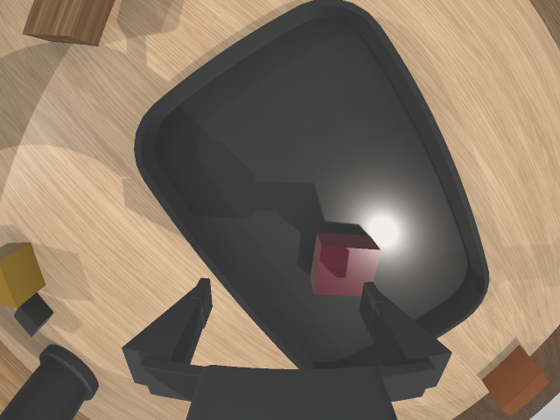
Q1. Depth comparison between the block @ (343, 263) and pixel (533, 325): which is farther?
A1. pixel (533, 325)

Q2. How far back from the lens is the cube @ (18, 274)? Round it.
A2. about 19 cm

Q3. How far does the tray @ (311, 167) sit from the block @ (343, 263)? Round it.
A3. about 7 cm

